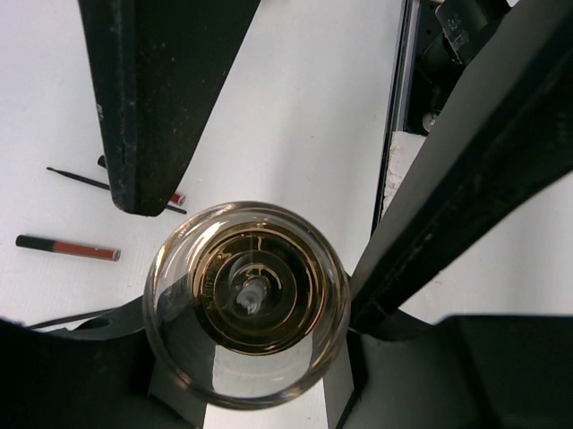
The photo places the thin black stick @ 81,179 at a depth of 39.0 centimetres.
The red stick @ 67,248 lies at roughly 37.4 centimetres from the camera.
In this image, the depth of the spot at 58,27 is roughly 41.0 centimetres.
